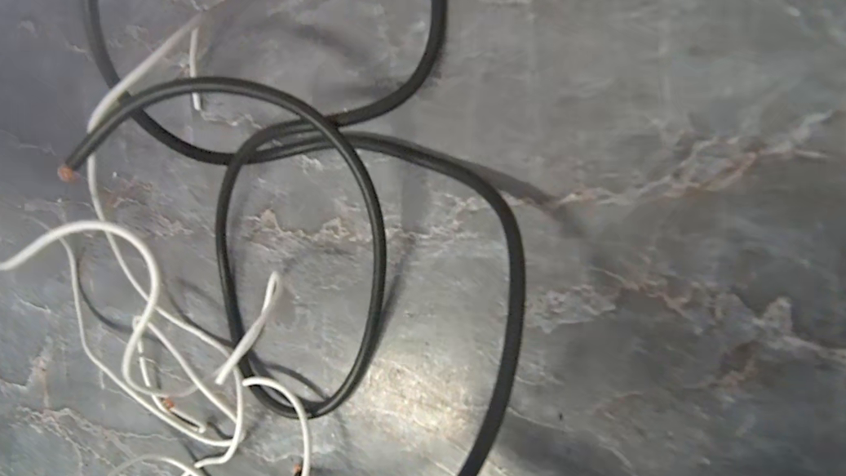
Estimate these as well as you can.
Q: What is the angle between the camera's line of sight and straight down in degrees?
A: Around 26 degrees.
